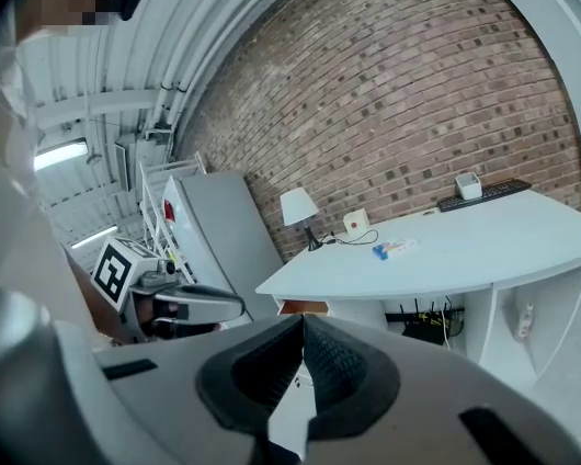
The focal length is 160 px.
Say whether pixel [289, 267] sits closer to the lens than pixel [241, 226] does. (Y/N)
Y
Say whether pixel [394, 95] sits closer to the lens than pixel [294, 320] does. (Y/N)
N
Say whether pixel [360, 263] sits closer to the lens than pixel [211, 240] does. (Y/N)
Y
